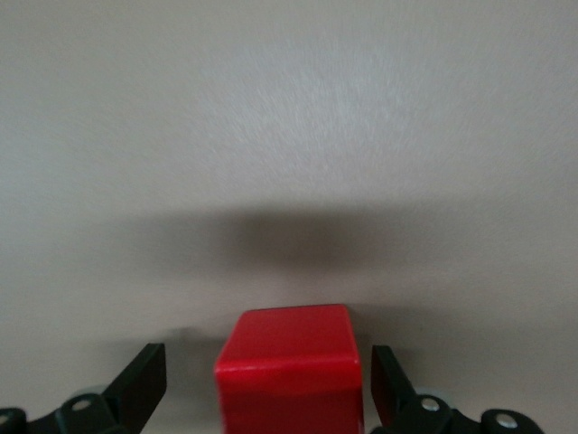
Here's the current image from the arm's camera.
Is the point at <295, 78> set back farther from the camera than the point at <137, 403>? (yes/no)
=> Yes.
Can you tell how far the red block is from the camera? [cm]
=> 11.3 centimeters.
